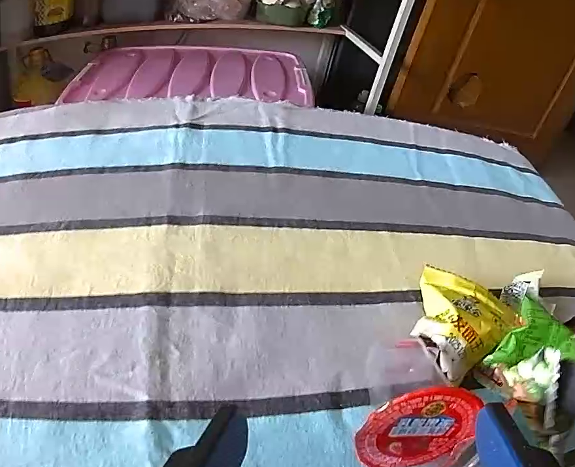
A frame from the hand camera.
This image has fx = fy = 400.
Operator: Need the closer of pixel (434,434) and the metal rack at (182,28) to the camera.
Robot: Pixel (434,434).
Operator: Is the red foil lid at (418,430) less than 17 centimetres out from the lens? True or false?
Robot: True.
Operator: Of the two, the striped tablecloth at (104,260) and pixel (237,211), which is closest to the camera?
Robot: The striped tablecloth at (104,260).
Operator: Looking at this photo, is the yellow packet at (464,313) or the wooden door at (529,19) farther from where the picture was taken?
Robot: The wooden door.
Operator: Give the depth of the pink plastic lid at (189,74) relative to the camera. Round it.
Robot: Around 82 centimetres.
